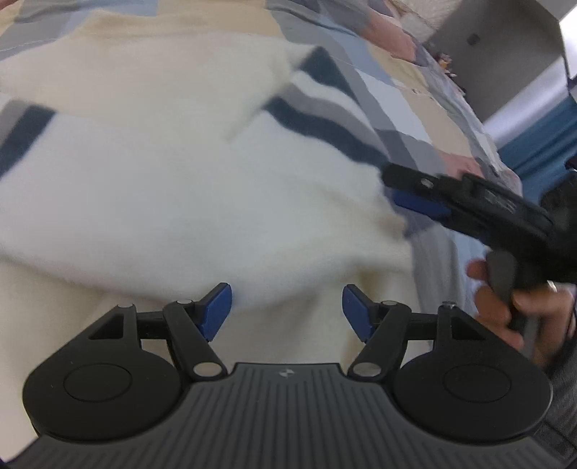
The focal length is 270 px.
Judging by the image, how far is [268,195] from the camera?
229 millimetres

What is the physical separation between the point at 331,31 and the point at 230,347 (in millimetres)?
738

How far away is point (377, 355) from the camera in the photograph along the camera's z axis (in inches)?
2.63

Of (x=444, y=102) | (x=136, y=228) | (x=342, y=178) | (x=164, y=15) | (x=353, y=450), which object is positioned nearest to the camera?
(x=353, y=450)

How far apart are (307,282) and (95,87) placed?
290 mm

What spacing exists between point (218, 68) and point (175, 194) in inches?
7.53

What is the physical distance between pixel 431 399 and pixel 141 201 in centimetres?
20.9

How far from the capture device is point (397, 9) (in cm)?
85.1

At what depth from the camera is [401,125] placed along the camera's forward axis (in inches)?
19.03

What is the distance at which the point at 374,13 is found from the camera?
0.619m

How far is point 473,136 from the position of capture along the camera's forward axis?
73.9cm

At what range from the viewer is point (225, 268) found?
18.9 centimetres

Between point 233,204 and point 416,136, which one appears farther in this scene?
point 416,136

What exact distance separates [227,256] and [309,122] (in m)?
0.182

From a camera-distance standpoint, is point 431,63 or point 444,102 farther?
point 431,63

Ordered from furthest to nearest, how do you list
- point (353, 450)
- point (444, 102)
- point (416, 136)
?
point (444, 102), point (416, 136), point (353, 450)

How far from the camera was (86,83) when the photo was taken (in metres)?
0.196

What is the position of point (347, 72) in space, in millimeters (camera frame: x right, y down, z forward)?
(116, -314, 476)

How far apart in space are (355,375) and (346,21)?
848 millimetres

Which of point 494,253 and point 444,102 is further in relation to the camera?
point 444,102

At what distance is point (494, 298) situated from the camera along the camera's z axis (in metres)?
0.180

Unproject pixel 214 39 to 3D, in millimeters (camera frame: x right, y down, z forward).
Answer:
(-110, -274, 313)

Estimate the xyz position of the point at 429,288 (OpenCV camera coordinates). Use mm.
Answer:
(179, 77, 311)
